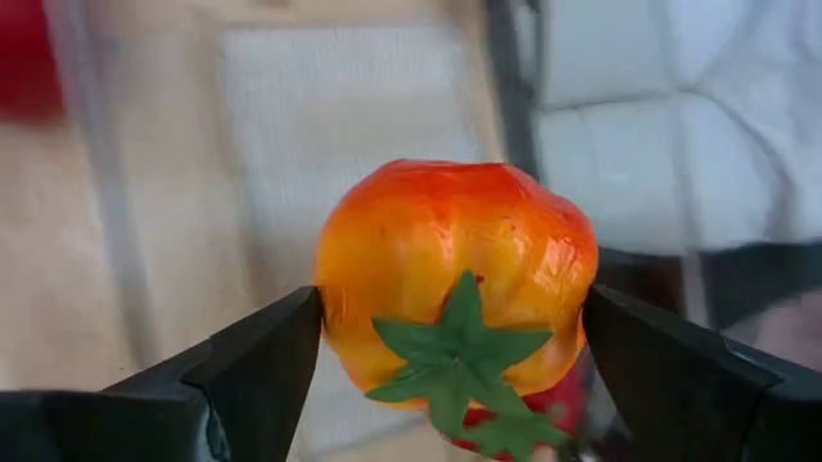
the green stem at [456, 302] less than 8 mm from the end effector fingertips No.
